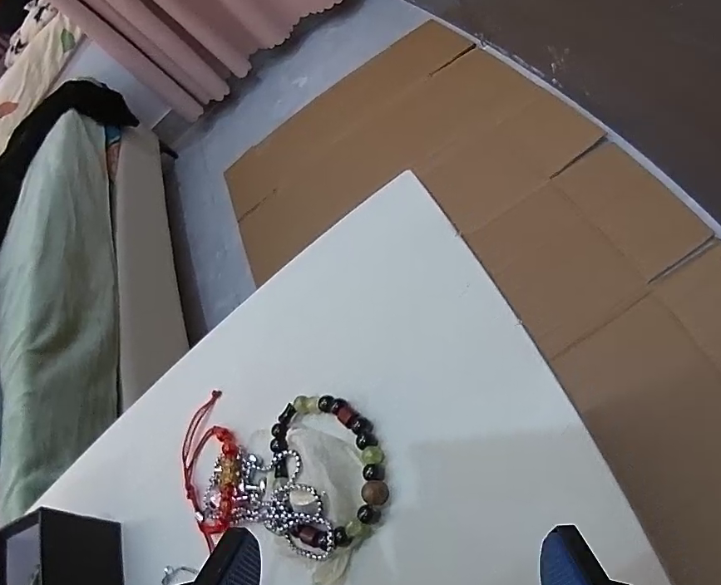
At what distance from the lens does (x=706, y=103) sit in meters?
0.451

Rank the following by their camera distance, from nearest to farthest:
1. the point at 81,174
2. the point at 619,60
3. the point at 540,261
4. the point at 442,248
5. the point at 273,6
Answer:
the point at 442,248 → the point at 619,60 → the point at 540,261 → the point at 81,174 → the point at 273,6

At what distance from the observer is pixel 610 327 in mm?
594

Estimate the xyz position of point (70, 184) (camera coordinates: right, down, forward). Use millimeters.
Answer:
(-554, -234, 865)

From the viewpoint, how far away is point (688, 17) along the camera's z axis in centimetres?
38.2

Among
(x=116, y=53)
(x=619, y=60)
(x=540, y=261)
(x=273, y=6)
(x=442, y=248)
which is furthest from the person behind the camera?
(x=273, y=6)

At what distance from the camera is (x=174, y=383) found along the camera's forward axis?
297mm

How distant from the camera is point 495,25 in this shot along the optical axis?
891 millimetres

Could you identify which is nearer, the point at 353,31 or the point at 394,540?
the point at 394,540

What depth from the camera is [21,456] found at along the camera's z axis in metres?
0.436

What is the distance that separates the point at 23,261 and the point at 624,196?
0.906 metres

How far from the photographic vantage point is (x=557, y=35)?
691 millimetres

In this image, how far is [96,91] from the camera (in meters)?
1.125

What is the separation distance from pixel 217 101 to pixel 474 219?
1164mm

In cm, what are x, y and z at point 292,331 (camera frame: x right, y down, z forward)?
(-3.4, 1.9, 25.7)

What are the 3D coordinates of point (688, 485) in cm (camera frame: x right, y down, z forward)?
(36.3, 19.7, 45.2)

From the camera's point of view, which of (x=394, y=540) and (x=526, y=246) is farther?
(x=526, y=246)

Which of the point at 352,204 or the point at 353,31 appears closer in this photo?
the point at 352,204

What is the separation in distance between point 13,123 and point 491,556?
179.2 cm

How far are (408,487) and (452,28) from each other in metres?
1.199

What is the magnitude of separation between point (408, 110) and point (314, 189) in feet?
0.839

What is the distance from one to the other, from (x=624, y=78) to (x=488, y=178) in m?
0.291

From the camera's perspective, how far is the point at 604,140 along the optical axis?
2.433 feet
